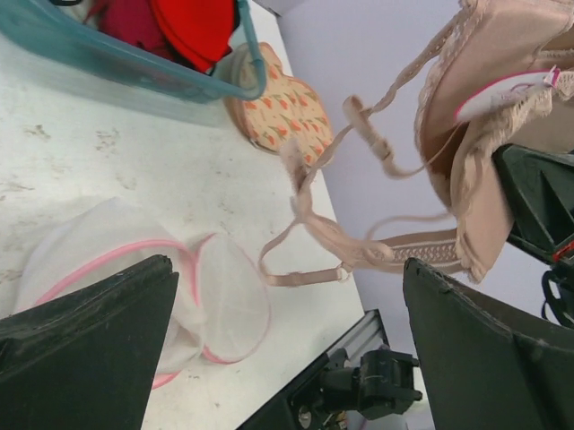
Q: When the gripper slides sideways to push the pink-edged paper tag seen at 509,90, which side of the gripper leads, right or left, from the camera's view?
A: right
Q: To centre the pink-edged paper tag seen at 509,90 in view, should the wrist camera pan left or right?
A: right
